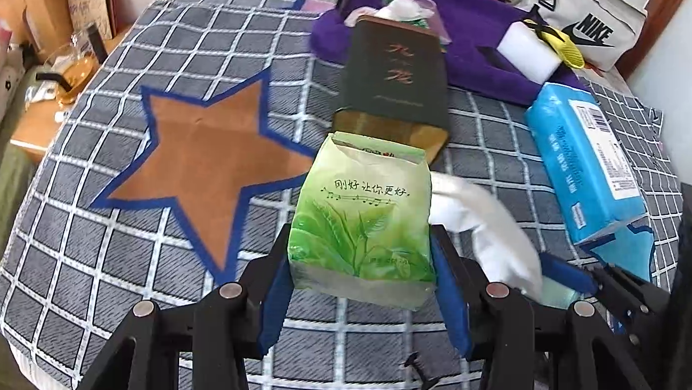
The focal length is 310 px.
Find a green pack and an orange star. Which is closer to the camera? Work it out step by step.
Green pack: at (358, 240), depth ≈ 10.2 cm
Orange star: at (214, 152), depth ≈ 21.3 cm
Depths: 10.2 < 21.3
Answer: green pack
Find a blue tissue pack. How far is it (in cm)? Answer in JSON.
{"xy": [593, 180], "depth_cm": 21.1}
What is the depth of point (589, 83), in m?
0.42
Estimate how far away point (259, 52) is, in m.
0.28
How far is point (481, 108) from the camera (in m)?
0.30
